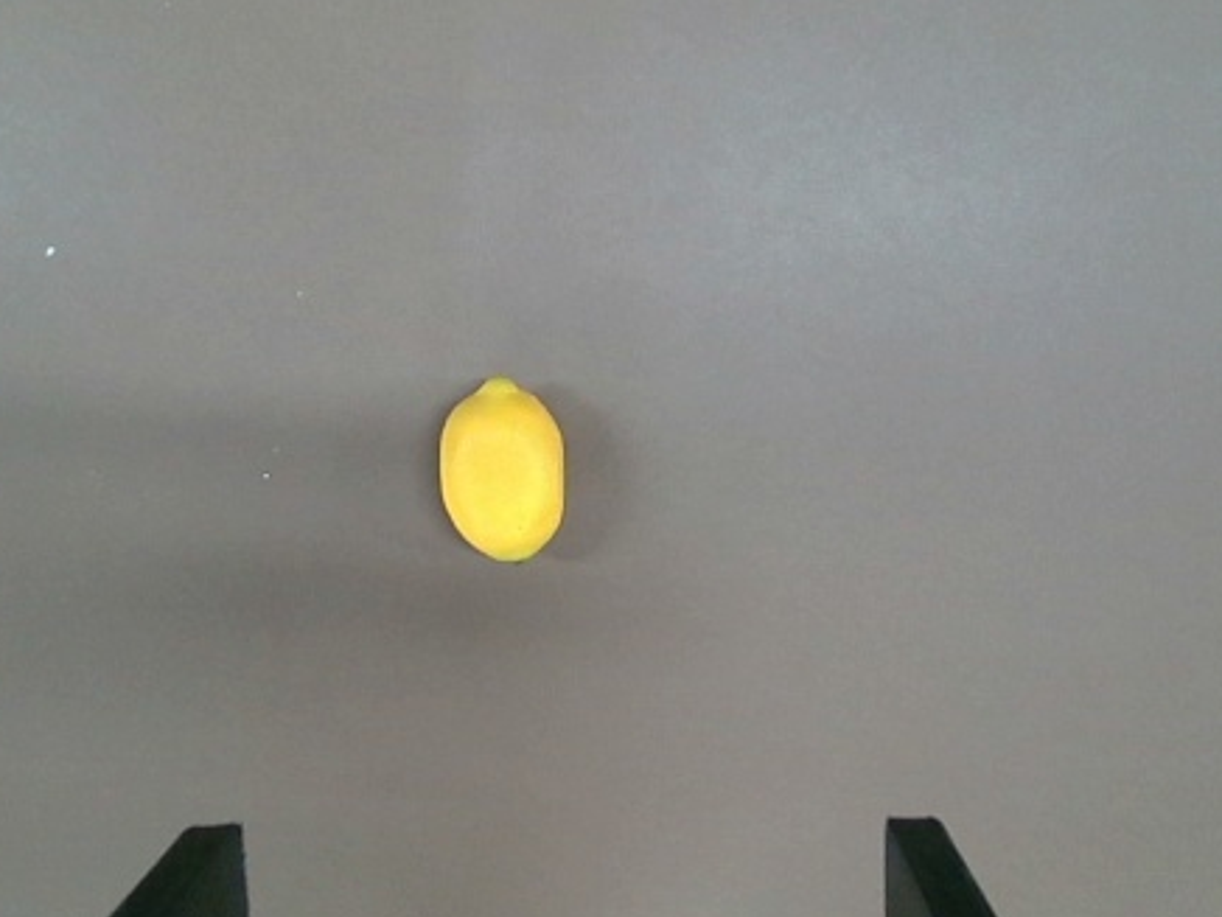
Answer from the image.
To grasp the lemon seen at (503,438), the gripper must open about 0.058 m.
